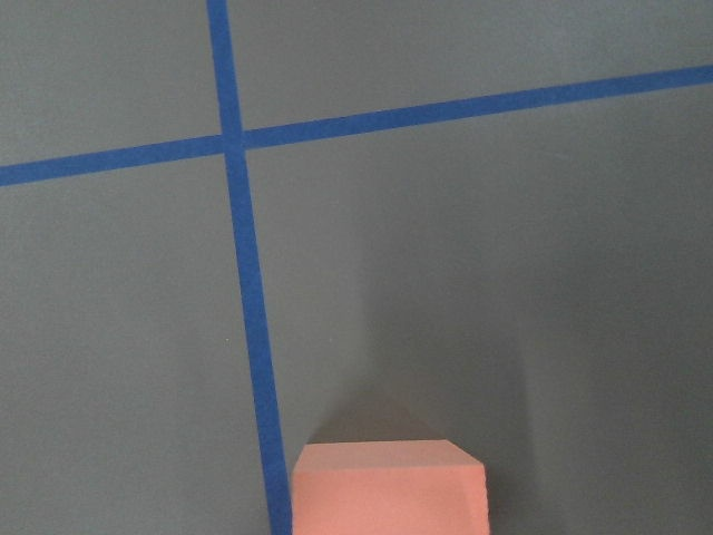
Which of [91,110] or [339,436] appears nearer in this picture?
[339,436]

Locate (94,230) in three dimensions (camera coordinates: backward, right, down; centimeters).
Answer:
(-24.4, -12.4, -1.9)

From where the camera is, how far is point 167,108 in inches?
10.05

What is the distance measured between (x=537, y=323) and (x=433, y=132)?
105mm

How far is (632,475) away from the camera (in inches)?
9.01

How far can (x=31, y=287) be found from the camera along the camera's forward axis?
23.8 cm

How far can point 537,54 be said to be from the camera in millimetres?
265

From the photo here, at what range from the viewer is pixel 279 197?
24.8cm

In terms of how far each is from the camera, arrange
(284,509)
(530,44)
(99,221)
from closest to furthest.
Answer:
(284,509)
(99,221)
(530,44)

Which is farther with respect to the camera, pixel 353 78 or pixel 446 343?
pixel 353 78

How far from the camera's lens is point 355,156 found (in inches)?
9.95

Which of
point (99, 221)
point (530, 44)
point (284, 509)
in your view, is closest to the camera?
point (284, 509)

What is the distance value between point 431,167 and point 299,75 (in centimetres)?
8.2

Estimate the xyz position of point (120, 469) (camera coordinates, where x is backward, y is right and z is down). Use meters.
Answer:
(-0.225, -0.103, 0.087)

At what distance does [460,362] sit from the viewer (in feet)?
0.775

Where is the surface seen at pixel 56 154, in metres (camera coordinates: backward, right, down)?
(-0.250, -0.146, -0.056)

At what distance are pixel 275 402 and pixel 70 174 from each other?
14.7cm

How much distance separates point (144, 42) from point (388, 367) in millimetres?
202

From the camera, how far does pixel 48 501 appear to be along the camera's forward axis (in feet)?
0.729

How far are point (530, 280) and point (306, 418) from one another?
122mm

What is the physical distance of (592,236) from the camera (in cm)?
24.8

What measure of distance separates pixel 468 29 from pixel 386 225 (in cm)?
11.4

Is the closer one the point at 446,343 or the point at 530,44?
the point at 446,343
